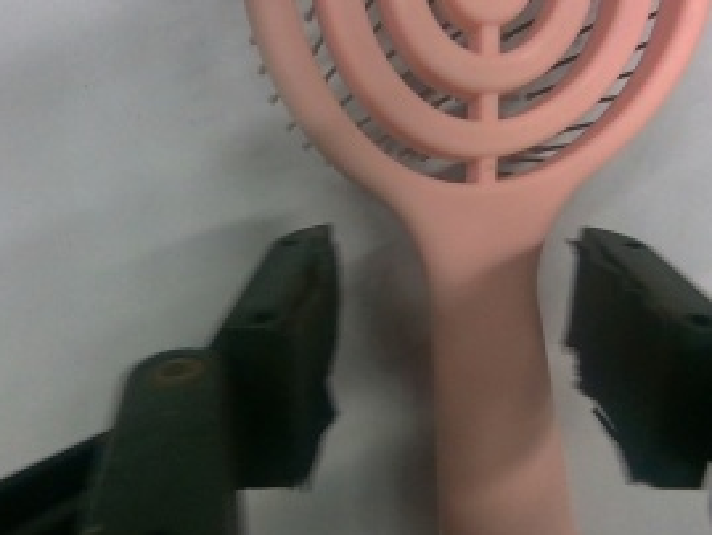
Compared with the spot at pixel (583, 202), is the spot at pixel (236, 332) closer to the camera?
Yes.
in the picture how much farther away the spot at pixel (197, 70) is than the brush handle near (490, 385)
Give it in cm. Round it. Reply in plain English.
How much farther the spot at pixel (197, 70) is than the brush handle near (490, 385) from the camera: 3 centimeters.
I want to know how far the spot at pixel (33, 11) is from the camera. Give it in cm. Round it. Reply in plain English.
The image puts the spot at pixel (33, 11) at a depth of 12 centimeters.
Please report how much more distance separates the camera from the spot at pixel (157, 78) than from the spot at pixel (123, 398). Give it in cm. Round it. Reply in plain English.
How much farther the spot at pixel (157, 78) is than the spot at pixel (123, 398) from the camera: 5 centimeters.
How far does the camera sit from the spot at pixel (472, 178), in cm? Round it. Reply in plain English.
The depth of the spot at pixel (472, 178) is 8 centimeters.
